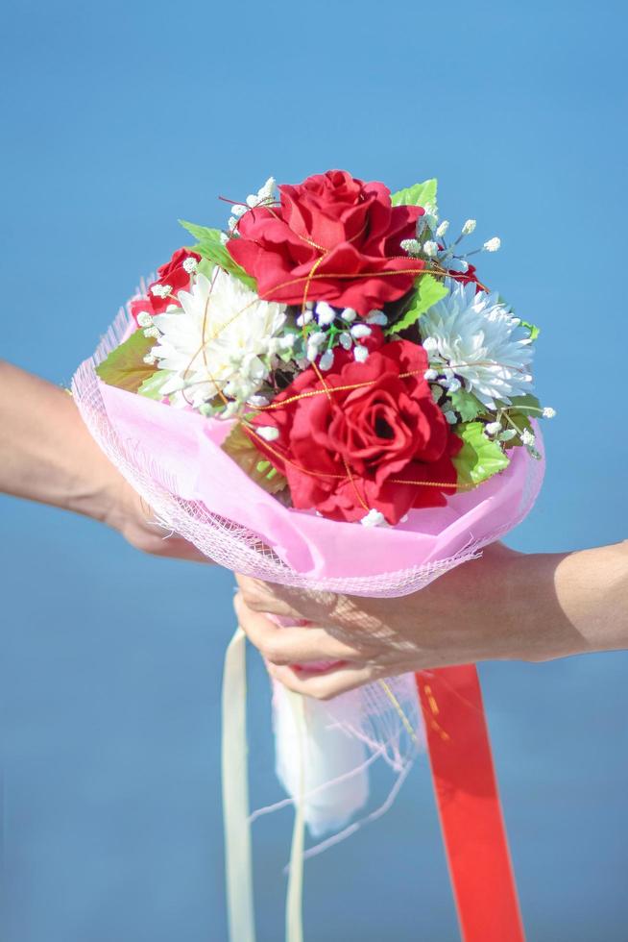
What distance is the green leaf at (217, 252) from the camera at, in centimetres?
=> Roughly 80.8 centimetres.
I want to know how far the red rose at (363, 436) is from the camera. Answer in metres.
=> About 0.738 metres.
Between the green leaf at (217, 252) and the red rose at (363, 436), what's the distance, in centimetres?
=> The distance is about 13.4 centimetres.
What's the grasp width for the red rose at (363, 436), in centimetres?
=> My estimate is 9.0 centimetres.
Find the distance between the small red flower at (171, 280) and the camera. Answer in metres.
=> About 0.840 metres.
